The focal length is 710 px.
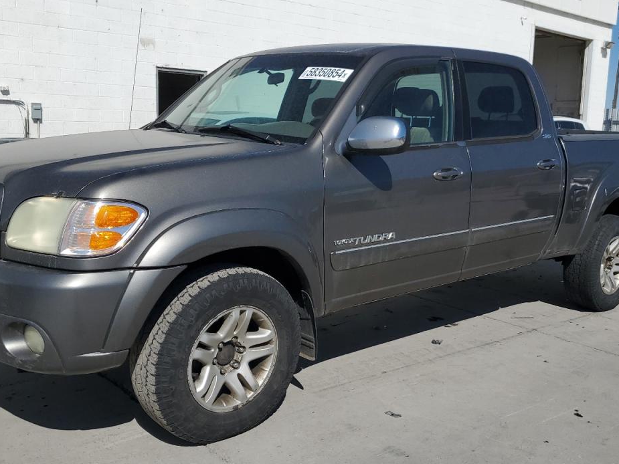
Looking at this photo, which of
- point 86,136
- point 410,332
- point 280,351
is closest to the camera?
point 280,351

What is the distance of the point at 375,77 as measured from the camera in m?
3.96

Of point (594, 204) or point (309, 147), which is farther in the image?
point (594, 204)

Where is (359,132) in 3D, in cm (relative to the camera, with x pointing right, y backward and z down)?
(25, -363, -51)

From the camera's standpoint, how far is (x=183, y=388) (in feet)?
10.3

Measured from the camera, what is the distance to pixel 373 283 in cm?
396

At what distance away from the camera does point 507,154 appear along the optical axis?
15.1ft

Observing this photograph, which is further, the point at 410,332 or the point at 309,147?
the point at 410,332

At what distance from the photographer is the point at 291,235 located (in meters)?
3.42

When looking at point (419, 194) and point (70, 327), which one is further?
point (419, 194)

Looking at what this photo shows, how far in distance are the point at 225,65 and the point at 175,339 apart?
2.51 metres

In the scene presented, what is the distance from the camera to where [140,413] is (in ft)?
12.2

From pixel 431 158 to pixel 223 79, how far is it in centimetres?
148

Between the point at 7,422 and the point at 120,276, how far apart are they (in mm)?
1231

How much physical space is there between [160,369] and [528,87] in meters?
3.36

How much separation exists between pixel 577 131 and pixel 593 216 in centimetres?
112

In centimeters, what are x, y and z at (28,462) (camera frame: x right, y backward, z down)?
(-124, -317, 102)

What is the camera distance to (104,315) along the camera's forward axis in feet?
9.58

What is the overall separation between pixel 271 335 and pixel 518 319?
2832 mm

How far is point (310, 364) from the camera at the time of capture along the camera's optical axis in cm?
446

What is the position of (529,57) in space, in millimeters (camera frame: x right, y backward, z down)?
(5859, -18750, -4639)

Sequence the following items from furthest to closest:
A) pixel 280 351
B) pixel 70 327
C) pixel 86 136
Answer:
pixel 86 136, pixel 280 351, pixel 70 327

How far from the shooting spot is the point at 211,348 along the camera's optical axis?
10.6ft
